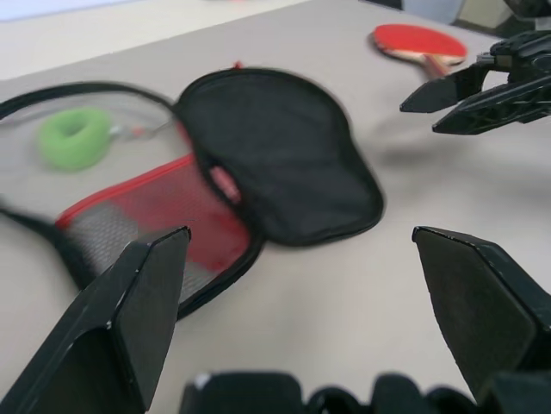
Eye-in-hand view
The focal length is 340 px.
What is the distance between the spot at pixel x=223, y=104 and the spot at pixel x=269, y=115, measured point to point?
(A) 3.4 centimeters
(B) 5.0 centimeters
B
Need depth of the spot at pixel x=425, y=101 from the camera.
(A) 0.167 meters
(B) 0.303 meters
B
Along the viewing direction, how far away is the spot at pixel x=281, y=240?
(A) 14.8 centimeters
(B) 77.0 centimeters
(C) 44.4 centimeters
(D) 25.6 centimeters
D
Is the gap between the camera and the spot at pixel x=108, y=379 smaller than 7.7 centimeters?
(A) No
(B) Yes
B
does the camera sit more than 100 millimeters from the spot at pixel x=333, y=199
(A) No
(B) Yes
B
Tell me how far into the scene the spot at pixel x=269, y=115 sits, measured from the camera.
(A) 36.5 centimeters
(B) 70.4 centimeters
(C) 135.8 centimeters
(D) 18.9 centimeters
A
